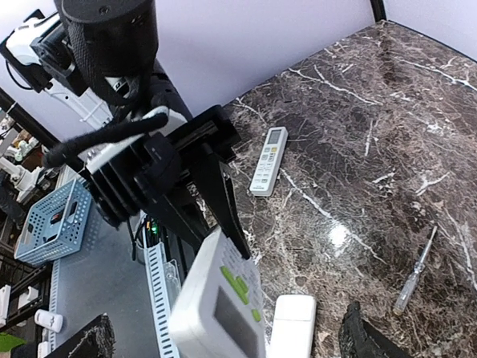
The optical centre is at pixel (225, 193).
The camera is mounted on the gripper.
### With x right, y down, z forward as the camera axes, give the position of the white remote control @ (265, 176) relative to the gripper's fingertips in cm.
(7.0, -8.1, 37.5)

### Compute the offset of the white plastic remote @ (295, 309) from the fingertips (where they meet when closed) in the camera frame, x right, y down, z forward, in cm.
(9.0, 9.7, 23.1)

